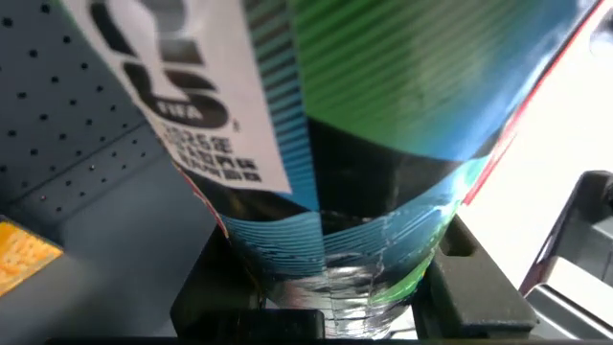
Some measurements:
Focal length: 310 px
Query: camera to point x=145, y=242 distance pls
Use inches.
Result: approximately 12.7 in
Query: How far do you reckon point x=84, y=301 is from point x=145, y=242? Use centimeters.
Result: approximately 7.0 cm
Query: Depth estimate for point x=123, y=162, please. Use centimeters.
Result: approximately 34.4 cm
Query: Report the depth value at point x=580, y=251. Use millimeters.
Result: approximately 505 mm
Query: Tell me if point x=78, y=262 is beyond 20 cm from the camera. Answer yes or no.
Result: yes
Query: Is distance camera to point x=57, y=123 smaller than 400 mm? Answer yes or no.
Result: yes
